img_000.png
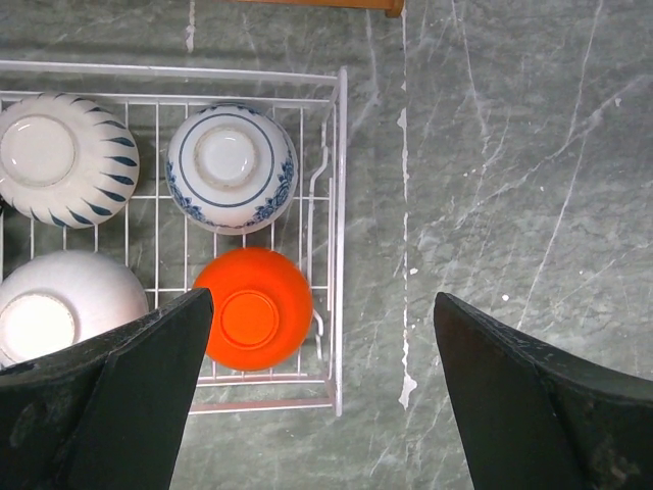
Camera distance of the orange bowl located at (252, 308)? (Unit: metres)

0.317

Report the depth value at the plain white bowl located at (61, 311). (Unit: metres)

0.289

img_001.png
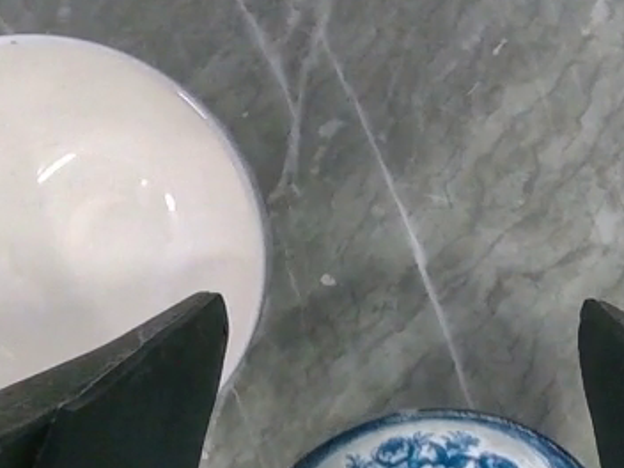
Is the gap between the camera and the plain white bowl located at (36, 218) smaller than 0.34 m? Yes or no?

yes

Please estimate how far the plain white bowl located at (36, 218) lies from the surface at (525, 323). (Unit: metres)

0.171

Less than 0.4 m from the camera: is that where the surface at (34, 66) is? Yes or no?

yes

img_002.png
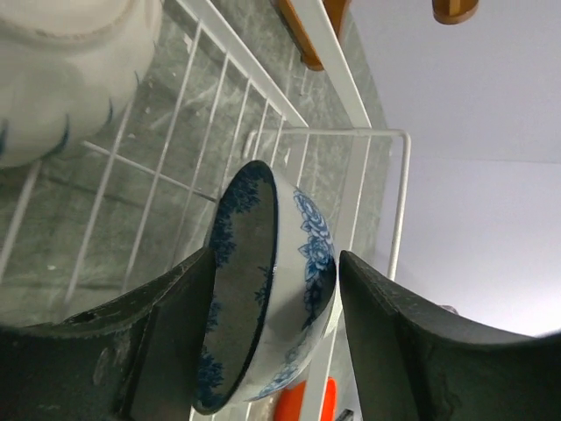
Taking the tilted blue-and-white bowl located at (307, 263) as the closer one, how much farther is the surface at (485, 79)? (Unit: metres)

0.483

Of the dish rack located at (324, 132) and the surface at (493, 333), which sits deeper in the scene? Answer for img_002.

dish rack located at (324, 132)

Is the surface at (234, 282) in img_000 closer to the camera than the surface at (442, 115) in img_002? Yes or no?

yes

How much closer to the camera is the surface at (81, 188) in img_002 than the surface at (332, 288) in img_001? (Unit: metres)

0.075

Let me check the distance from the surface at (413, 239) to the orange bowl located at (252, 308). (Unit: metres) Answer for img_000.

0.202

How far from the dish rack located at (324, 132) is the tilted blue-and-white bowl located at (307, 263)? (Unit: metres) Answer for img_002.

0.174

